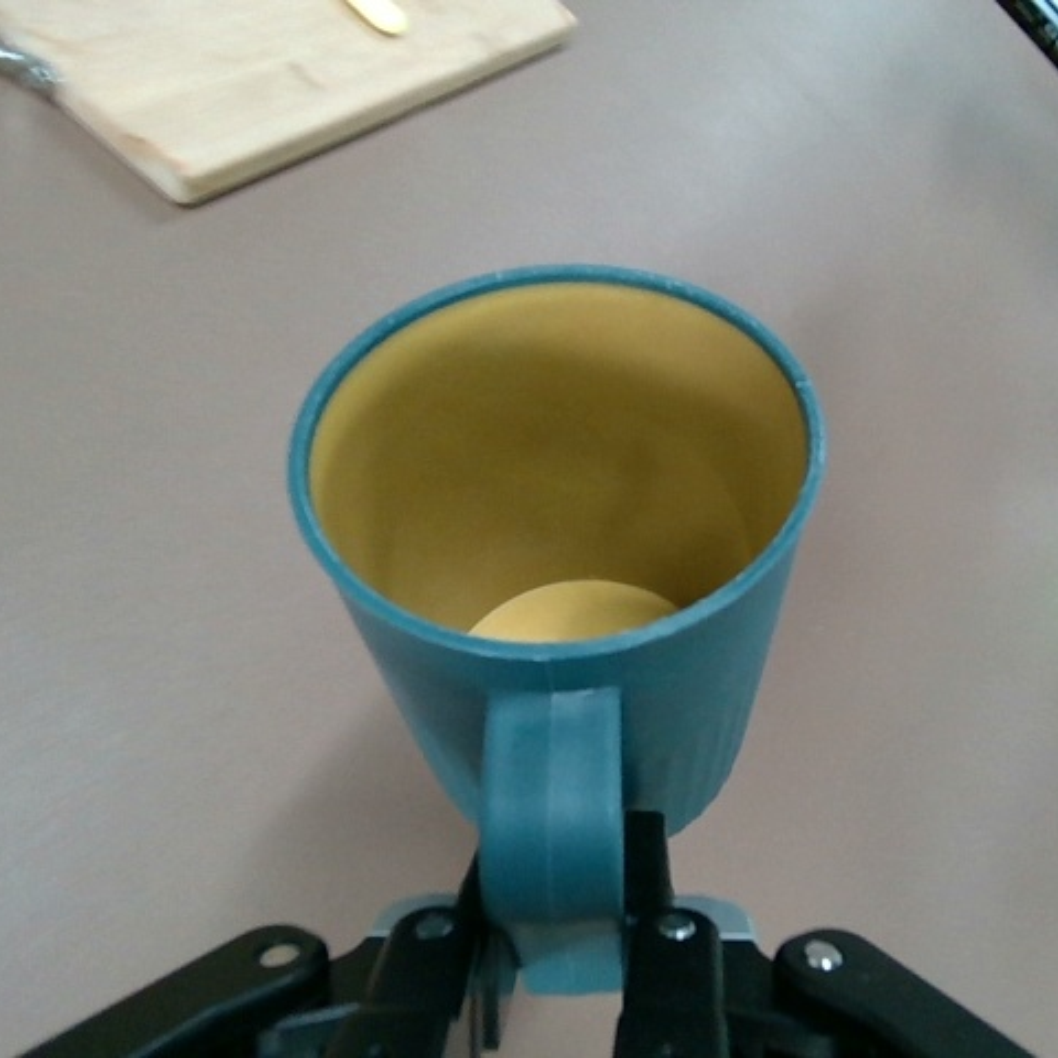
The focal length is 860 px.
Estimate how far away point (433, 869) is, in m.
0.28
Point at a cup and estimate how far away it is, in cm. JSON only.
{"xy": [556, 468], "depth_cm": 17.0}
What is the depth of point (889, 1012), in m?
0.10
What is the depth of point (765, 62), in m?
0.74
